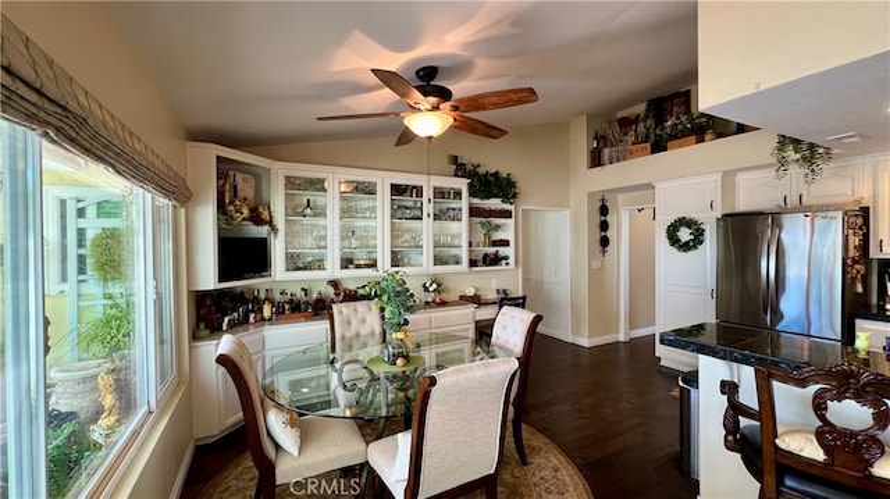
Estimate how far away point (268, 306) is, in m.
3.606
